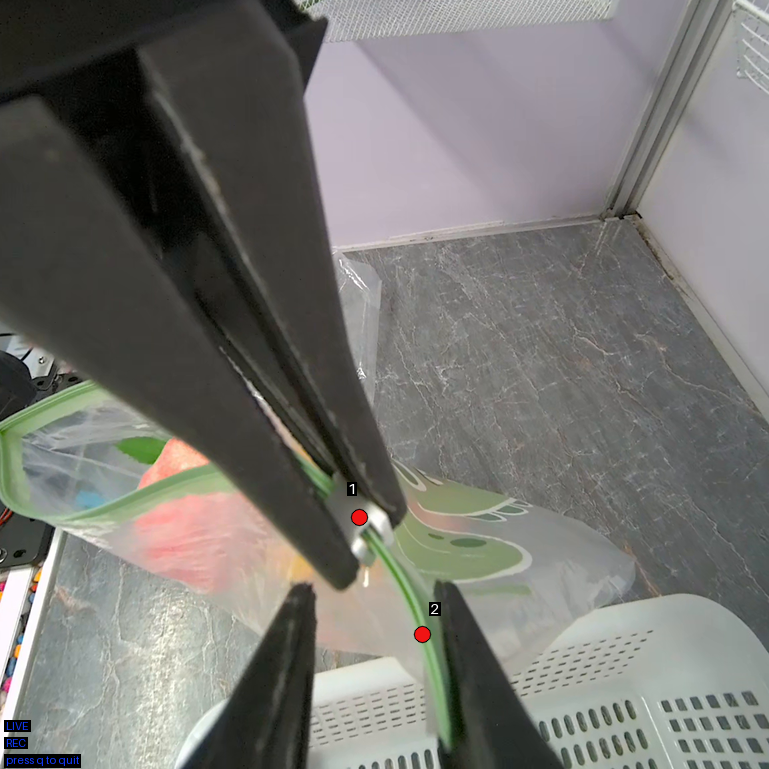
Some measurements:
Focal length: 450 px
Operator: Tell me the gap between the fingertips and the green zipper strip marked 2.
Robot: approx. 1.7 centimetres
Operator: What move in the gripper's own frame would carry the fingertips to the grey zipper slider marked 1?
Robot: 0.2 centimetres to the left, 2.3 centimetres up, 0.3 centimetres forward
